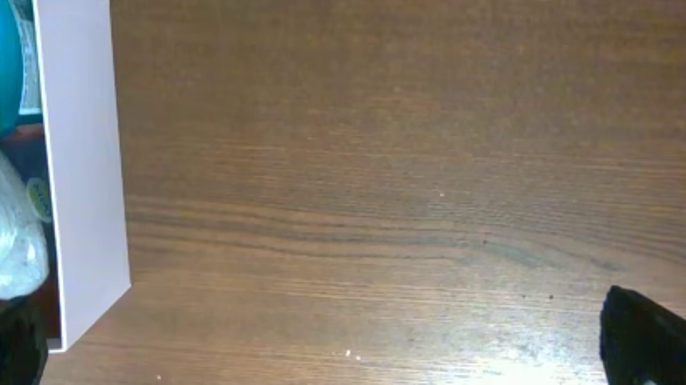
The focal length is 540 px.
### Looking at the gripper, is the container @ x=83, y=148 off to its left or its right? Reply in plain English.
The lateral correction needed for the container @ x=83, y=148 is to the left.

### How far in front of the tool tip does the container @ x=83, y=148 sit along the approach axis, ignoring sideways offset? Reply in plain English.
Along where the gripper points, the separation between its tips and the container @ x=83, y=148 is 7.6 inches.

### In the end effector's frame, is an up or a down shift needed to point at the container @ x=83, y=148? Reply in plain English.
To aim directly at the container @ x=83, y=148, the end effector must shift, in its own frame, down.

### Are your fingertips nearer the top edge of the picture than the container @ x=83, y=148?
No.

